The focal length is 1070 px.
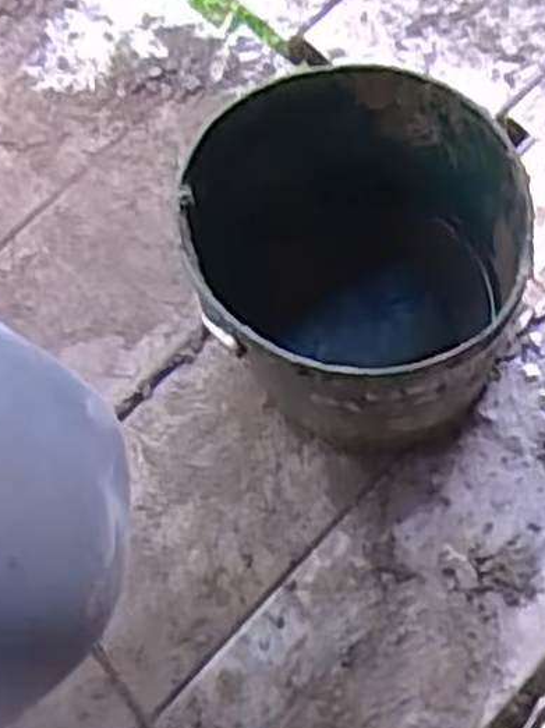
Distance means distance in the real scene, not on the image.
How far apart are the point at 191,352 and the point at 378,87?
9.73 inches

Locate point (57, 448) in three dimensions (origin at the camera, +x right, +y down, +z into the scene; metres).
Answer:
(-0.071, 0.028, 0.364)

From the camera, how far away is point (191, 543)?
70.0 centimetres

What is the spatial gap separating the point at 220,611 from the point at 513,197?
1.061 feet

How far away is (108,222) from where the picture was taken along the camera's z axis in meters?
0.777

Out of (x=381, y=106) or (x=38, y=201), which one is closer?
(x=381, y=106)

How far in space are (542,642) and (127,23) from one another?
1.774ft

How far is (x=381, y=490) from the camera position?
0.695 m

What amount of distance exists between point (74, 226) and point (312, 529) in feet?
0.910

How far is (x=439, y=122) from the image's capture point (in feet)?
1.887

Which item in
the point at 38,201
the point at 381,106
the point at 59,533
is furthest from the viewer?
the point at 38,201

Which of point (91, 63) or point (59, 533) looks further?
point (91, 63)

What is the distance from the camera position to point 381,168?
615 mm

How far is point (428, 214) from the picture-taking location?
63.3 cm

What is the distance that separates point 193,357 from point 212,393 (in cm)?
3.0

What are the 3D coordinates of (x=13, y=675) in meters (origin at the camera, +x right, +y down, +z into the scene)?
(-0.084, 0.101, 0.357)

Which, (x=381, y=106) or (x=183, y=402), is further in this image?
(x=183, y=402)

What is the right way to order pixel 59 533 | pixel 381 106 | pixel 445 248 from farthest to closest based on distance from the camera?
pixel 445 248 → pixel 381 106 → pixel 59 533

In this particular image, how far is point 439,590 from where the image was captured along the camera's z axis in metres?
0.664

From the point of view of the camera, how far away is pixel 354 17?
81.5 cm

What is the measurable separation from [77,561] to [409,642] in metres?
0.358

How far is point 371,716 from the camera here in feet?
2.132

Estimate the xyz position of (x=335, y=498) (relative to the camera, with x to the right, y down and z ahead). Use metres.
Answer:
(0.041, 0.088, 0.697)
